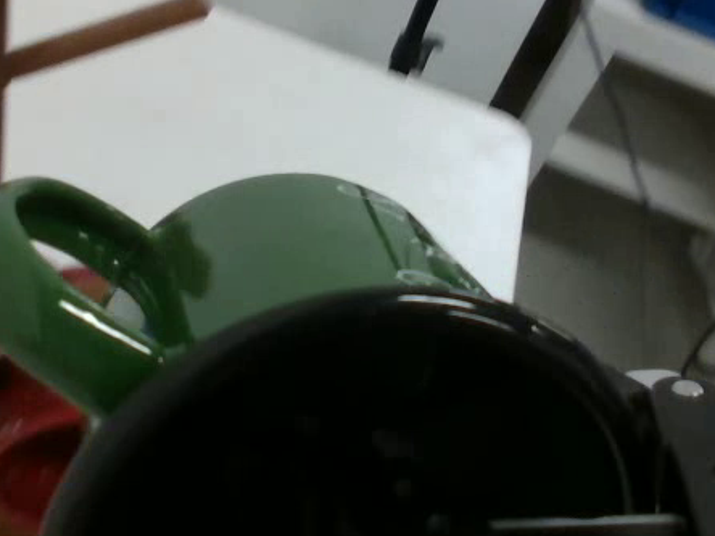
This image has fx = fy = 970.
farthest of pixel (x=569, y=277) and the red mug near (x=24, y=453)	pixel (x=569, y=277)
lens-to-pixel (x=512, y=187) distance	72.7 cm
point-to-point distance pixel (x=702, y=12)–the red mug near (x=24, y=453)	92.4 cm
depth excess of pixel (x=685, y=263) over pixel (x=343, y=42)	31.3 cm
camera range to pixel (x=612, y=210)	157.7 cm
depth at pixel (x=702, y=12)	109.3 cm
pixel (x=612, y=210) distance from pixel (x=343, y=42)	58.0 cm
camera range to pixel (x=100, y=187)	61.5 cm
